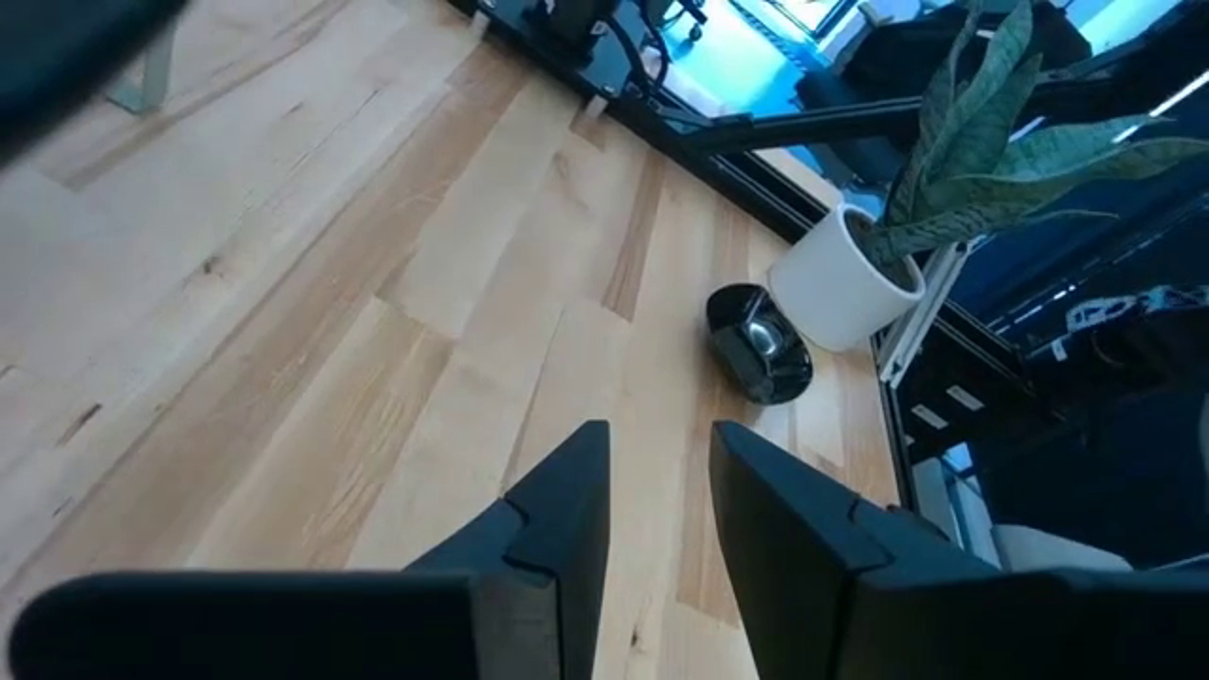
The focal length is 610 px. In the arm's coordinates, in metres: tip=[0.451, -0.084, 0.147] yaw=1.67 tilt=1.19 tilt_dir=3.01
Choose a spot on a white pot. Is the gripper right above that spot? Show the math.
White pot: pixel (837, 299)
Spot straight below the gripper: (412, 678)
Gap right in the image ~ 0.244 m
Gap up in the image ~ 0.283 m
Image right, in the arm's axes = (cos(yaw), sin(yaw)) = (cos(1.67), sin(1.67)) = (-0.099, 0.995)
Image up, in the arm's axes = (-sin(yaw), cos(yaw)) = (-0.995, -0.099)
Move = gap right * image right + gap up * image up = 0.244 * (-0.099, 0.995) + 0.283 * (-0.995, -0.099) = (-0.306, 0.215) m
Goal = tip + move = (0.451, -0.084) + (-0.306, 0.215) = (0.145, 0.131) m
Length of the move = sqrt((-0.306)**2 + 0.215**2) = 0.374 m
Lined up (within 0.02 m)? 0.374 >= 0.02, so no
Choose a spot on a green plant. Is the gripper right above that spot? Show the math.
Green plant: pixel (975, 182)
Spot straight below the gripper: (412, 678)
Gap right in the image ~ 0.249 m
Gap up in the image ~ 0.284 m
Image right, in the arm's axes = (cos(yaw), sin(yaw)) = (cos(1.67), sin(1.67)) = (-0.099, 0.995)
Image up, in the arm's axes = (-sin(yaw), cos(yaw)) = (-0.995, -0.099)
Move = gap right * image right + gap up * image up = 0.249 * (-0.099, 0.995) + 0.284 * (-0.995, -0.099) = (-0.307, 0.220) m
Goal = tip + move = (0.451, -0.084) + (-0.307, 0.220) = (0.144, 0.136) m
Length of the move = sqrt((-0.307)**2 + 0.220**2) = 0.378 m
Lined up (within 0.02 m)? 0.378 >= 0.02, so no
